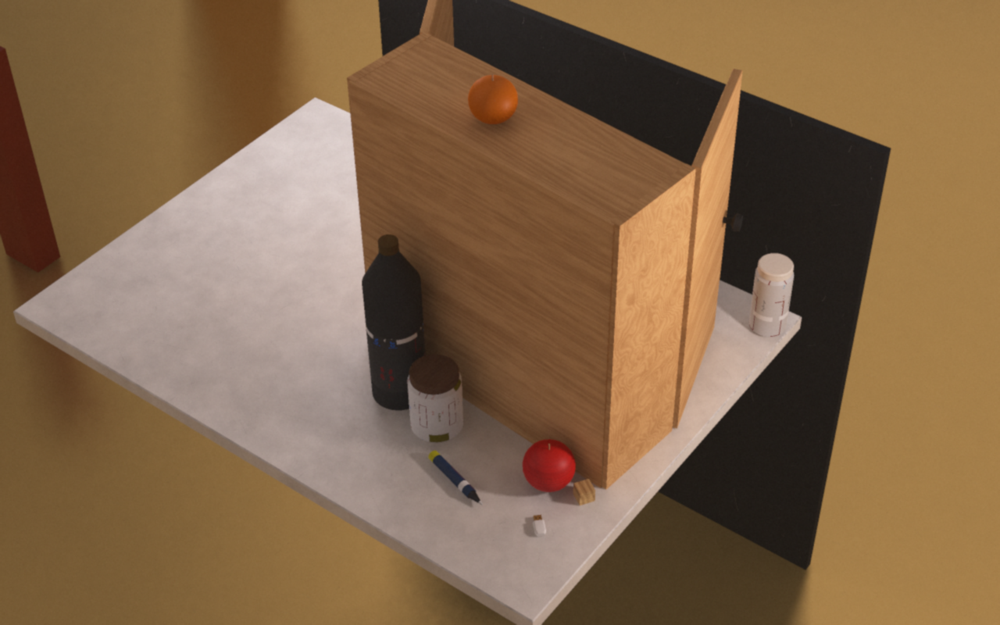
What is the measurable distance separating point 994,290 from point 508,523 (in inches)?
83.64

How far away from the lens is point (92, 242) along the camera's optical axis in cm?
417.9

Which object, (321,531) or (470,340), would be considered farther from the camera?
(321,531)

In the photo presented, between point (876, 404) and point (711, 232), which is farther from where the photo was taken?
point (876, 404)

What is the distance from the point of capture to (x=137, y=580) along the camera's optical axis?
11.026ft

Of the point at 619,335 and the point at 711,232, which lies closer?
the point at 619,335

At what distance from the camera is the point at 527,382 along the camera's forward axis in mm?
2346

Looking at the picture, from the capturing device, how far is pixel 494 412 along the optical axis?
2.46m

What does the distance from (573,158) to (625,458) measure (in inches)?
19.53

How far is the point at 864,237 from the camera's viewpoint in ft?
8.99

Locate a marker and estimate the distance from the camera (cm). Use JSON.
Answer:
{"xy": [454, 476], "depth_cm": 236.1}

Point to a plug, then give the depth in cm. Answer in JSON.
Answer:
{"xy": [539, 526], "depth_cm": 229.6}

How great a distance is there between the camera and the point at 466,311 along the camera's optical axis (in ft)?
7.74

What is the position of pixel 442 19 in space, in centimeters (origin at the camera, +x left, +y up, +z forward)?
(9.0, 45.9, 248.3)

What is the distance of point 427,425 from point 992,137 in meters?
2.64

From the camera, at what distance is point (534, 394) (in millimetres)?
2351

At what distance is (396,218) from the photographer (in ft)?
7.74

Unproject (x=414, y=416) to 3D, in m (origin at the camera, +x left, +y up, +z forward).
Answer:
(0.130, -0.159, 2.408)

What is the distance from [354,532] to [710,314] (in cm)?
122.8
